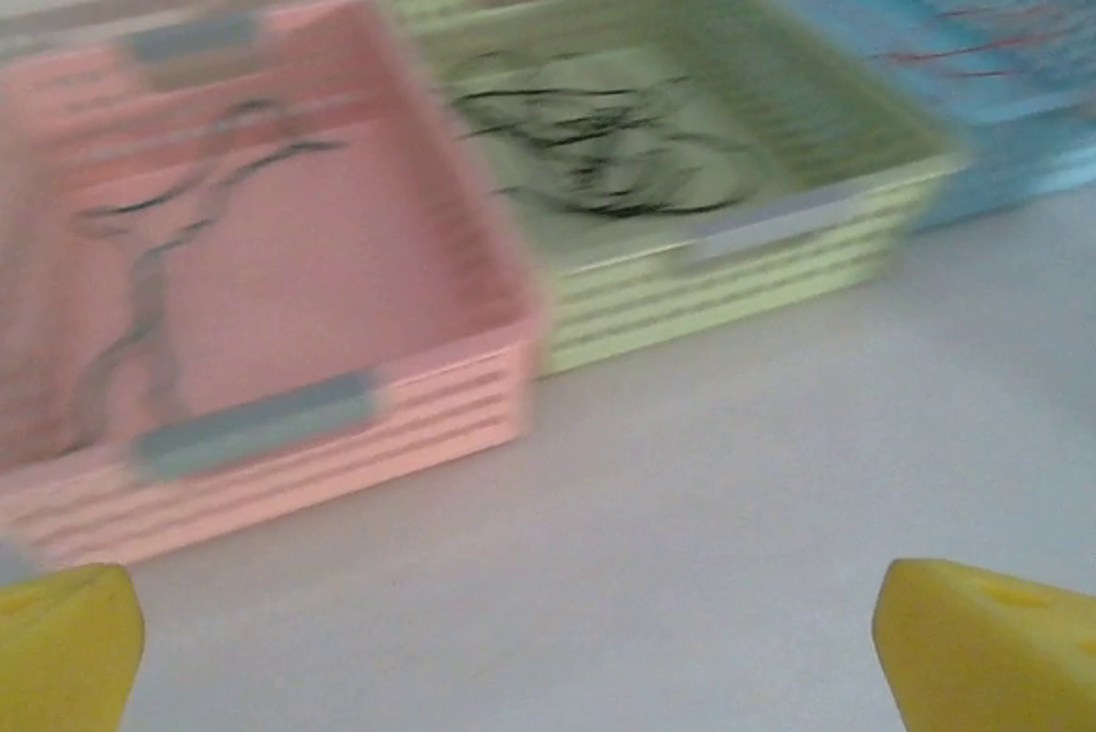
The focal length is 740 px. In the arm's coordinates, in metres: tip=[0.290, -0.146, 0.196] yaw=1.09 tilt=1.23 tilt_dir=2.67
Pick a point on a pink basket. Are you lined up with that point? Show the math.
Pink basket: at (241, 305)
Going straight down, the gripper lands: below the image
Gap right in the image: about -0.138 m
Gap up in the image: about 0.234 m
Image right, in the arm's axes = (cos(yaw), sin(yaw)) = (cos(1.09), sin(1.09)) = (0.462, 0.887)
Image up, in the arm's axes = (-sin(yaw), cos(yaw)) = (-0.887, 0.462)
Move = gap right * image right + gap up * image up = -0.138 * (0.462, 0.887) + 0.234 * (-0.887, 0.462) = (-0.271, -0.014) m
Target = tip + move = (0.290, -0.146) + (-0.271, -0.014) = (0.019, -0.160) m
Length of the move = sqrt((-0.271)^2 + (-0.014)^2) = 0.271 m
Lined up (within 0.02 m)? 0.271 >= 0.02, so no
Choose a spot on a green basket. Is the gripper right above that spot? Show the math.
Green basket: at (835, 157)
Going straight down, the gripper lands: below the image
Gap right in the image: about 0.177 m
Gap up in the image: about 0.302 m
Image right, in the arm's axes = (cos(yaw), sin(yaw)) = (cos(1.09), sin(1.09)) = (0.462, 0.887)
Image up, in the arm's axes = (-sin(yaw), cos(yaw)) = (-0.887, 0.462)
Move = gap right * image right + gap up * image up = 0.177 * (0.462, 0.887) + 0.302 * (-0.887, 0.462) = (-0.186, 0.297) m
Target = tip + move = (0.290, -0.146) + (-0.186, 0.297) = (0.104, 0.151) m
Length of the move = sqrt((-0.186)^2 + 0.297^2) = 0.350 m
Lined up (within 0.02 m)? 0.350 >= 0.02, so no
